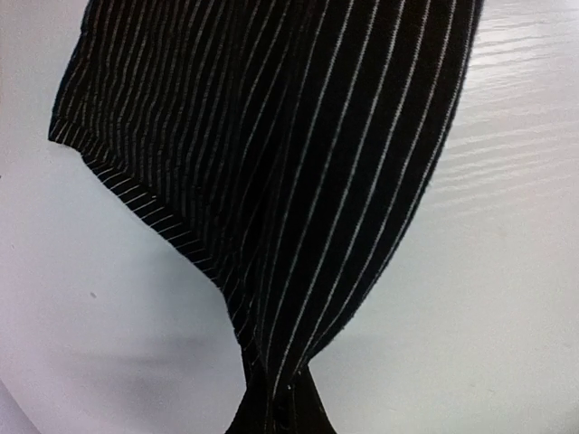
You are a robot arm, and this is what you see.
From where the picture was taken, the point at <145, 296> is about 15.1 centimeters away.
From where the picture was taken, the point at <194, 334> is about 15.0 centimeters away.
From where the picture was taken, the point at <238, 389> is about 15.4 centimeters away.
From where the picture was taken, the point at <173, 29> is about 10.5 centimeters away.
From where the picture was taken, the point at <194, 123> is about 11.4 centimeters away.
